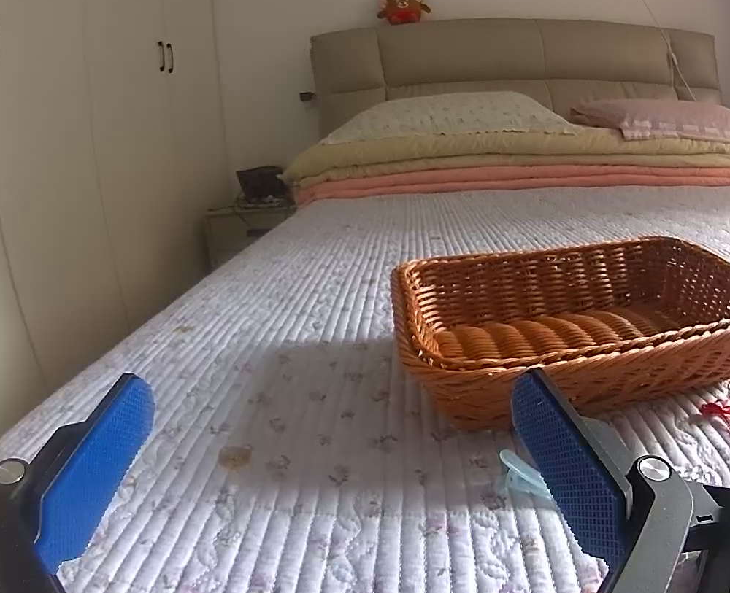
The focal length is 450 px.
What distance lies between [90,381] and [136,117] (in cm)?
129.3

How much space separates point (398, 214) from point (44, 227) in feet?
2.94

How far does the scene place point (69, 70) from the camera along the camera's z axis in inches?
37.52

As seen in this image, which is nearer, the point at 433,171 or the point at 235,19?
the point at 433,171

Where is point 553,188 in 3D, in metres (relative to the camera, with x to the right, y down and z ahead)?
(0.514, -0.280, 1.118)

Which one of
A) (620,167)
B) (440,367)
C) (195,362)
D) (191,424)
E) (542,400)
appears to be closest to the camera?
(542,400)

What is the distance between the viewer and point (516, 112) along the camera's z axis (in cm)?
115.9

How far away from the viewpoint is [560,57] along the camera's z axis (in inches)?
58.82

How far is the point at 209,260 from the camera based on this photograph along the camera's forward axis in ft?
5.96

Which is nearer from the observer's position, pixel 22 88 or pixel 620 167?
pixel 22 88

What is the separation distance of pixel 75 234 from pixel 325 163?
742mm

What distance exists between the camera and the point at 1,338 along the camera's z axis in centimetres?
80.3

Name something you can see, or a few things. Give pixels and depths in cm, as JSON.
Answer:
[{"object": "light blue clip", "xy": [520, 473], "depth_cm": 20.5}]

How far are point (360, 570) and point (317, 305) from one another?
0.33m

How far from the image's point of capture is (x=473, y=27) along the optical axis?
1.53 m

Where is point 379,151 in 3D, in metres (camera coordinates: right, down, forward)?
(0.044, -0.393, 1.181)

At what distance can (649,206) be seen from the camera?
0.82m

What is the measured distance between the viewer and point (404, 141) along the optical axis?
116.9 cm
